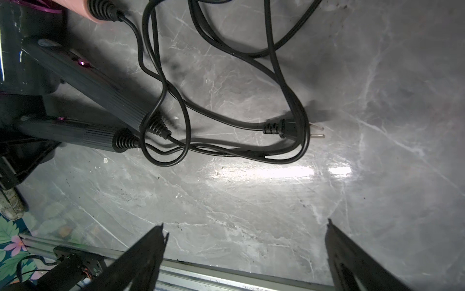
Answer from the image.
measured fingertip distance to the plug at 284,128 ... 0.104 m
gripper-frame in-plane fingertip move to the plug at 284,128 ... 0.043 m to the right, 0.025 m up
